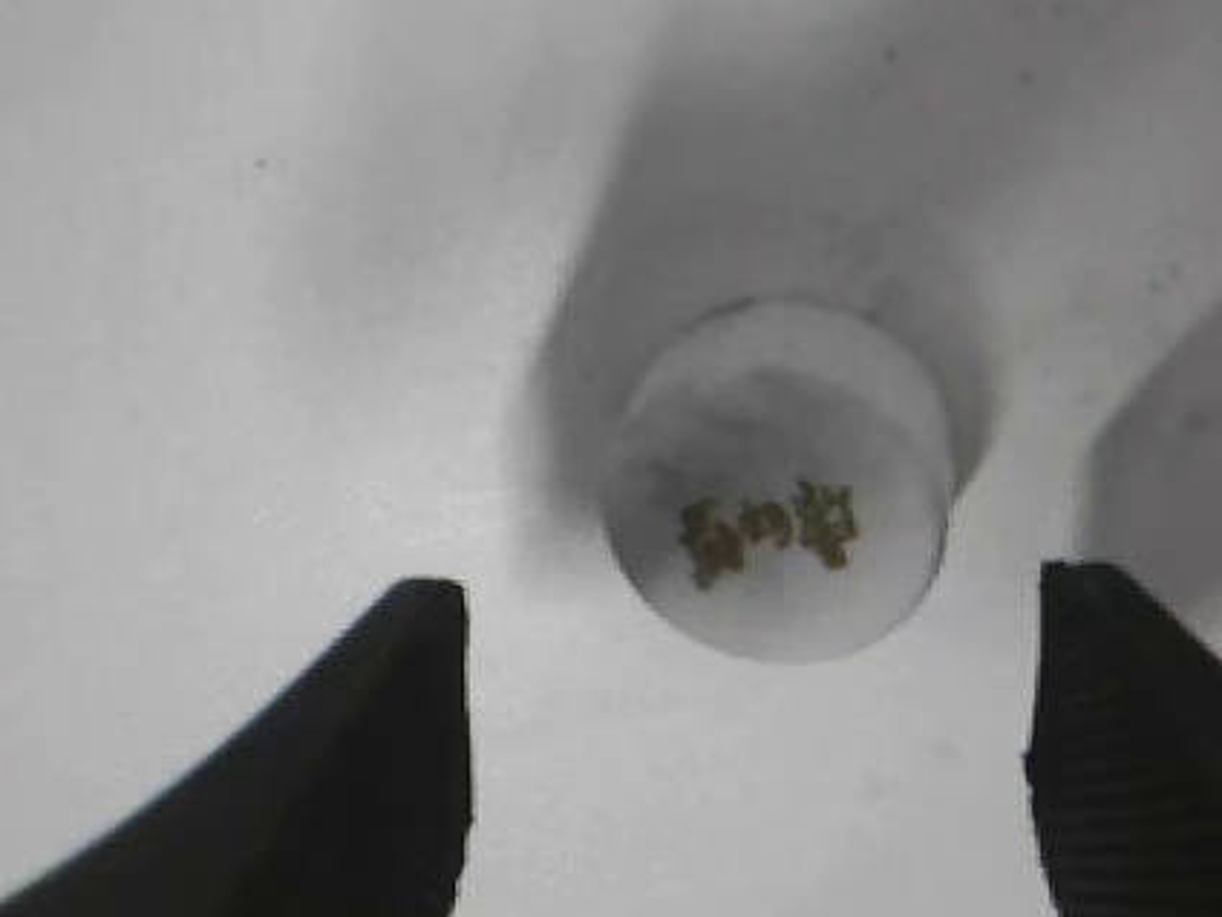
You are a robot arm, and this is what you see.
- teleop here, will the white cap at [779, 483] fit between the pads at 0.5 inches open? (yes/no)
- no
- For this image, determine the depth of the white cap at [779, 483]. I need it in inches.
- 4.2 inches
